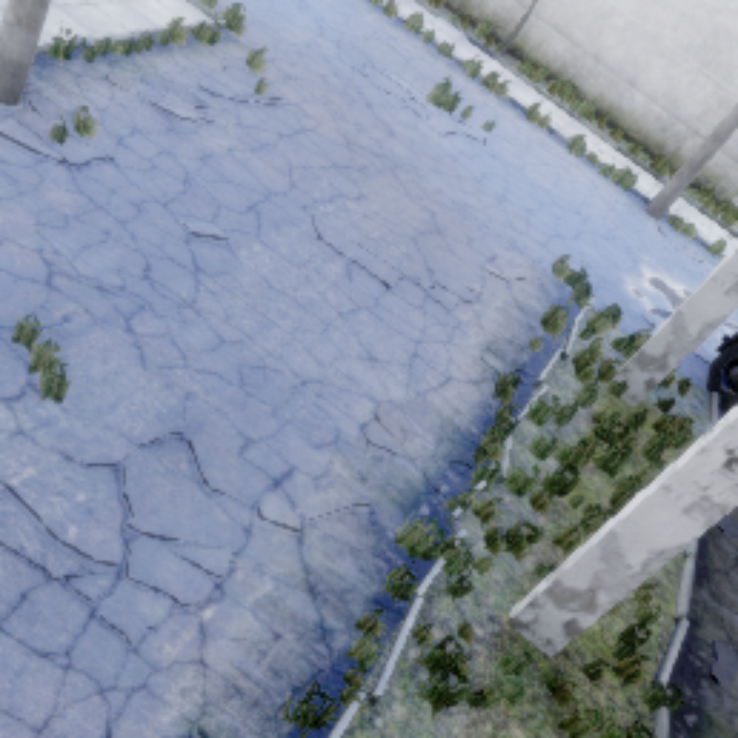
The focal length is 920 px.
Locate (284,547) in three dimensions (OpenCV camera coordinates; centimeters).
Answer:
(-86, 181, 890)

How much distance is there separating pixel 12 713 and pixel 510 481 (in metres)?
7.34

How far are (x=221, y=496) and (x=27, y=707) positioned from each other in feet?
10.5

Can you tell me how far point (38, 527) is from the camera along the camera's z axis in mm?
7453

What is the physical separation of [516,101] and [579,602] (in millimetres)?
19545

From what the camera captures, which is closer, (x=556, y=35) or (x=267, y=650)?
(x=267, y=650)

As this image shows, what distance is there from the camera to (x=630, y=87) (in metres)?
30.1

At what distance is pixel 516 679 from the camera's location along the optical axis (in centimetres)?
928

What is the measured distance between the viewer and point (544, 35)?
30468 millimetres

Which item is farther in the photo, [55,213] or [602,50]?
[602,50]

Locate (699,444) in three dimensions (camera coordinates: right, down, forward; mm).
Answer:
(2938, 759, 8663)

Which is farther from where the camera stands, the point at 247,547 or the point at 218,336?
the point at 218,336

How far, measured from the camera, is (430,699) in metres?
8.36

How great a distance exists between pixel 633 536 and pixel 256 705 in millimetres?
4080

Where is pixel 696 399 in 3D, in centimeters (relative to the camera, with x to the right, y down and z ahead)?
(592, 71, 1774)

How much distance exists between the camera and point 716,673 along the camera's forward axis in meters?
11.2

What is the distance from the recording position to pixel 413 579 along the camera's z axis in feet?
29.7

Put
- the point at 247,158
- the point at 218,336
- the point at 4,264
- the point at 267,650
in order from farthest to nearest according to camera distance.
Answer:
1. the point at 247,158
2. the point at 218,336
3. the point at 4,264
4. the point at 267,650

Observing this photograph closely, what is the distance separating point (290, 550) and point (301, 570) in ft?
0.81

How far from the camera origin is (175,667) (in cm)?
713

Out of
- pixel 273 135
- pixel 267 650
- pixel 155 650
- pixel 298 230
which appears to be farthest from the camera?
pixel 273 135

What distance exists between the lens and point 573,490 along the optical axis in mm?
12815

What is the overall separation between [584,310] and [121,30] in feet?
31.4
